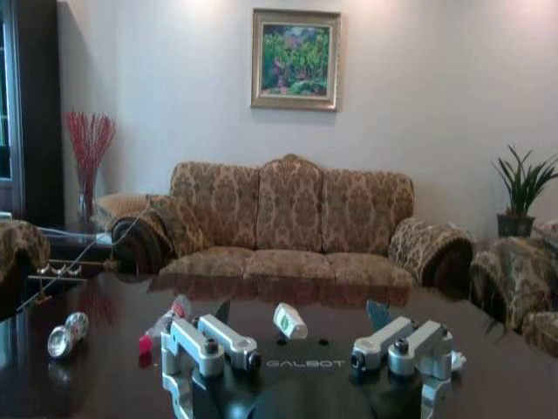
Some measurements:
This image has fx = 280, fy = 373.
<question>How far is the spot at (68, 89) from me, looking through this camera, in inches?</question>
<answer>Somewhere near 106.7 in.</answer>
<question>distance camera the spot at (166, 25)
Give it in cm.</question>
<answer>About 265.2 cm.</answer>
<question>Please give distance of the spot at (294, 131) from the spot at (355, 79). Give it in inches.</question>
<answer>Close to 26.4 in.</answer>
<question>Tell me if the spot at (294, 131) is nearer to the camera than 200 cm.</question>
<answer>No</answer>
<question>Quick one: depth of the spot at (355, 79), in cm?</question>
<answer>That's 264.0 cm.</answer>
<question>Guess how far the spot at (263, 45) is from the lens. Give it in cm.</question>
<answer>Somewhere near 262.3 cm.</answer>
